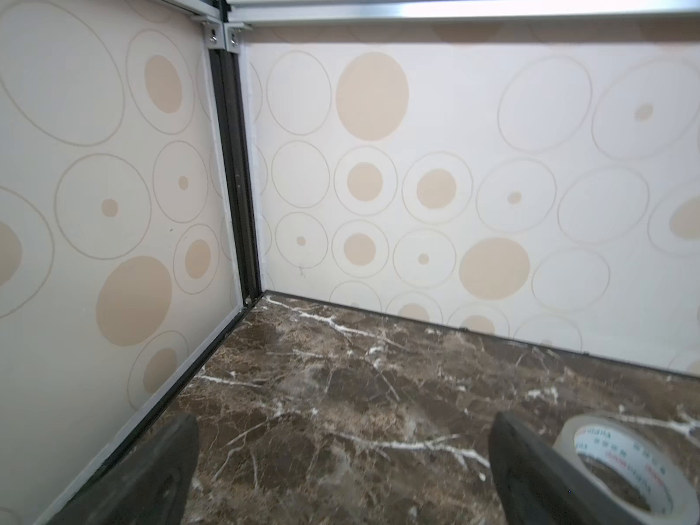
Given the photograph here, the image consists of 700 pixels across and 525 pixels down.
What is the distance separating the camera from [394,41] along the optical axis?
0.390 metres

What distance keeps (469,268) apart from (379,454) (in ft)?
1.003

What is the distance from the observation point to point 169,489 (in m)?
0.077

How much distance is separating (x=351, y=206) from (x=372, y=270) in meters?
0.116

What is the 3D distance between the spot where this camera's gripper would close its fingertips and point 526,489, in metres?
0.052

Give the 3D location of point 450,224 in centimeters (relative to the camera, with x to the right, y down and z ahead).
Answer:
(15.9, -5.7, 47.4)

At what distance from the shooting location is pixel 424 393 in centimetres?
38.8

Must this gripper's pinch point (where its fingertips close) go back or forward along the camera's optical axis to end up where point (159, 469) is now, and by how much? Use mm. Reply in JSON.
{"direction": "back", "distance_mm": 22}

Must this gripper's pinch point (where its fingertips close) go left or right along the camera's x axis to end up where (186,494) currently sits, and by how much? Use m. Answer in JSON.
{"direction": "left", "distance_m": 0.045}

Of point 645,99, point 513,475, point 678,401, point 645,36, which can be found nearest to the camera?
point 513,475

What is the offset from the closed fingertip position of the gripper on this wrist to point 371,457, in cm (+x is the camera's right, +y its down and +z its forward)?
(2.6, 14.4, 22.0)

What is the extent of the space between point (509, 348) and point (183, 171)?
1.797 ft

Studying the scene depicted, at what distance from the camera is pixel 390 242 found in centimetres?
50.7

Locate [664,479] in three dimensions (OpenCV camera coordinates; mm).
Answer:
(287, 185, 276)

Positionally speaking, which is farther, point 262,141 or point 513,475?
point 262,141

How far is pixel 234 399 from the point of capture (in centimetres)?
36.3

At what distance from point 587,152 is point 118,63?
0.566 metres

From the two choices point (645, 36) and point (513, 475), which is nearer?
point (513, 475)

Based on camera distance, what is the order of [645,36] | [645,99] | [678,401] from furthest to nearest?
[678,401] > [645,99] > [645,36]

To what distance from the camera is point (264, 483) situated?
287 millimetres

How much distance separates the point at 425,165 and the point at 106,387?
49.5cm

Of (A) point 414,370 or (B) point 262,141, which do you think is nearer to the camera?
(A) point 414,370

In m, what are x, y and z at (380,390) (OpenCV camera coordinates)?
(0.040, 0.157, 0.389)

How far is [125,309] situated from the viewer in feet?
1.133

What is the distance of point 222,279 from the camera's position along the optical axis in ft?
1.725

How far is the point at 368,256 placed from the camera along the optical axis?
1.727 ft

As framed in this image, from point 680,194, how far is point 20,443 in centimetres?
78.0
